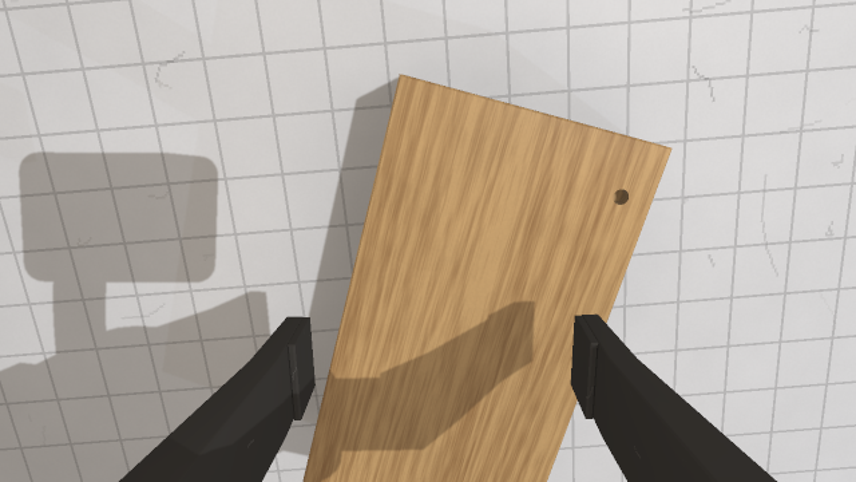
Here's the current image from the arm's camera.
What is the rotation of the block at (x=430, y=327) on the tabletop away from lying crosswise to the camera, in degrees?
75
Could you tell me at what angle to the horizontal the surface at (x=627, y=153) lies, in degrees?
0
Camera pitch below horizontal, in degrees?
74
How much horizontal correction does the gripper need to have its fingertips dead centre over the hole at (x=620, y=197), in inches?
2
